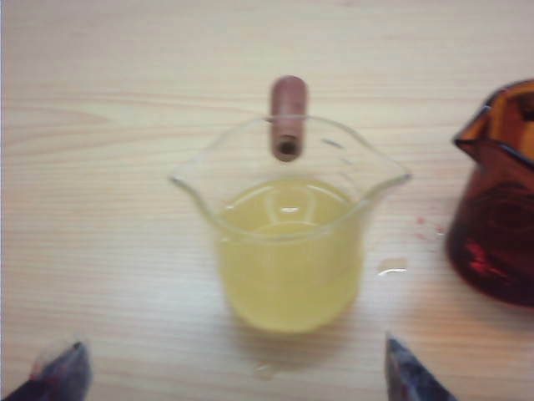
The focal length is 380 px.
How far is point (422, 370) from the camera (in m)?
0.08
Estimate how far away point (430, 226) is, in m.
0.17
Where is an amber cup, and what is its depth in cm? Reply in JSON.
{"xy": [496, 192], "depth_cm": 12.6}
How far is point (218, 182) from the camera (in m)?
0.20
